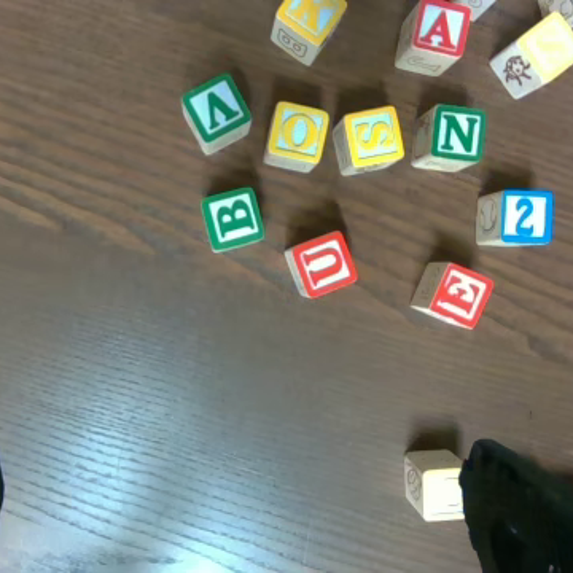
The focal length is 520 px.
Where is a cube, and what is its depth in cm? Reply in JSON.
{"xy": [368, 129], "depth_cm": 28.8}
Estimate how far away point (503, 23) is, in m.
0.32
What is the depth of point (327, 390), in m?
0.32
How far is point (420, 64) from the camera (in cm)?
30.5
